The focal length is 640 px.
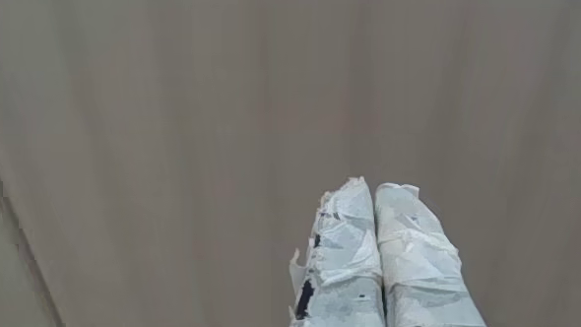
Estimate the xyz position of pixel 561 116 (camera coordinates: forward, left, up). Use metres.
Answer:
(0.309, -0.133, 0.022)

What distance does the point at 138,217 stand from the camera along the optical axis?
36.6cm

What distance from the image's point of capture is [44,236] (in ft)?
1.245

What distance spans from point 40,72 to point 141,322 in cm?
18.5

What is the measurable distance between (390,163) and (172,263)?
14.8cm

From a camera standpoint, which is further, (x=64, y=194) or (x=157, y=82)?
(x=64, y=194)

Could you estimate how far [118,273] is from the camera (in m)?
0.396

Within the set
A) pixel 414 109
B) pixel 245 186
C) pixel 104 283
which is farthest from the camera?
pixel 104 283

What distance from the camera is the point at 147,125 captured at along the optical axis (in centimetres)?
32.8

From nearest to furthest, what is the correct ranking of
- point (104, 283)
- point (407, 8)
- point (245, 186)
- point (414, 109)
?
1. point (407, 8)
2. point (414, 109)
3. point (245, 186)
4. point (104, 283)

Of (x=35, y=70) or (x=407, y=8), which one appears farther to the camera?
(x=35, y=70)

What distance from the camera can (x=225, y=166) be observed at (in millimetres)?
341

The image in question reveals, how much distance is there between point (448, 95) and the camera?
1.007 ft

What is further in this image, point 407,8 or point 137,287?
point 137,287

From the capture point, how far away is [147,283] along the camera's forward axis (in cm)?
39.9

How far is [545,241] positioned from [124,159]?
0.784 feet

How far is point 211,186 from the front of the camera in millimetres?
349

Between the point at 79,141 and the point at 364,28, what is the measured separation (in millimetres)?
156

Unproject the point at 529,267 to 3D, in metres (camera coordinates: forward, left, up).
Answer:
(0.372, -0.144, -0.062)

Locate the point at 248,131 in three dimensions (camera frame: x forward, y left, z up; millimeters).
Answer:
(326, 20, 15)

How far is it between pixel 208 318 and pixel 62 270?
9.6 cm

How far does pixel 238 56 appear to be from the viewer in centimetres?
30.3

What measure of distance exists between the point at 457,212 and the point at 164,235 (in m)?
0.168
